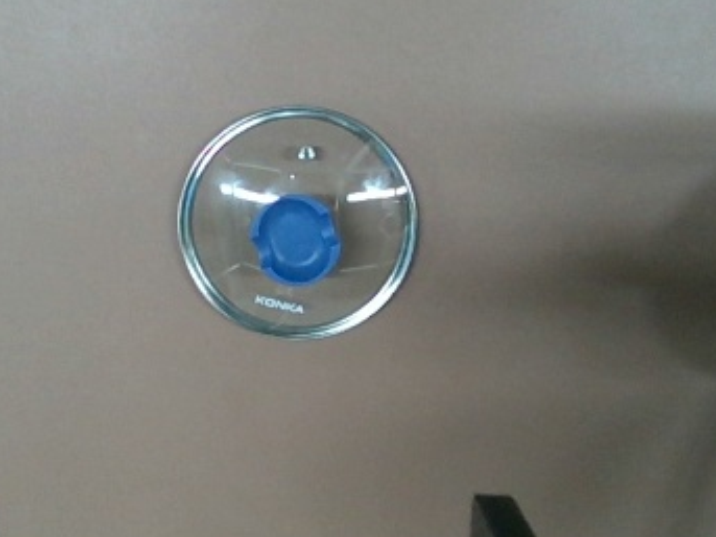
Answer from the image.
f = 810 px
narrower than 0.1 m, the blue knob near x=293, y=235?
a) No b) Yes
b) Yes

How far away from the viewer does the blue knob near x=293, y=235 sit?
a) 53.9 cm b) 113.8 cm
a) 53.9 cm

